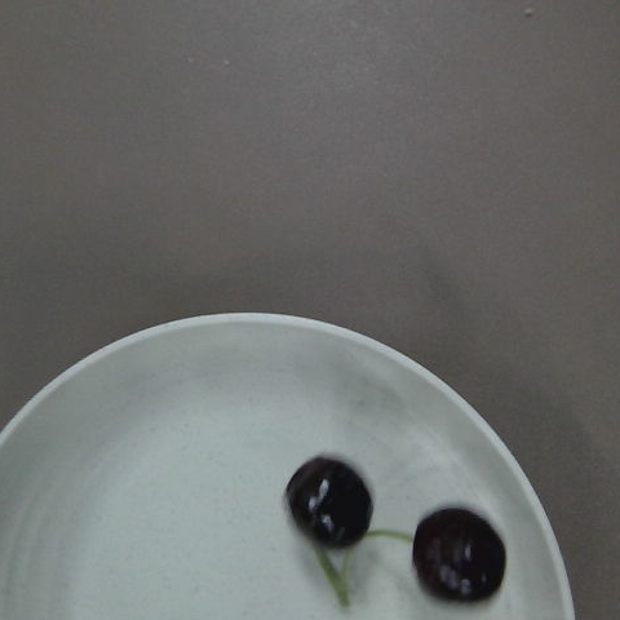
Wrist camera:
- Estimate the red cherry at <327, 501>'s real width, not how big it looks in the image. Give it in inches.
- 1.2 inches
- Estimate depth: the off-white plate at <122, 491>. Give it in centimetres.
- 20.5 centimetres
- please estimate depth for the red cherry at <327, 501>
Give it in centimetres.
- 19.4 centimetres
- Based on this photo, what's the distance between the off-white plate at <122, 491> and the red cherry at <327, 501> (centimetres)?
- 7.1 centimetres
